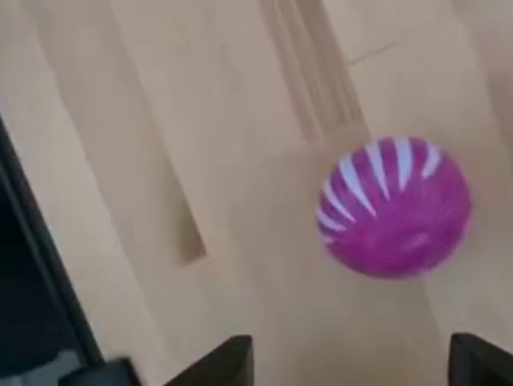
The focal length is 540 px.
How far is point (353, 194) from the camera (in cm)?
17.7
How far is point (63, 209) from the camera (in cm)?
28.4
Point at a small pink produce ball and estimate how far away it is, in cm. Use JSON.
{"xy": [393, 211], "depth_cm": 17.3}
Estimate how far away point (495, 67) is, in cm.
19.4
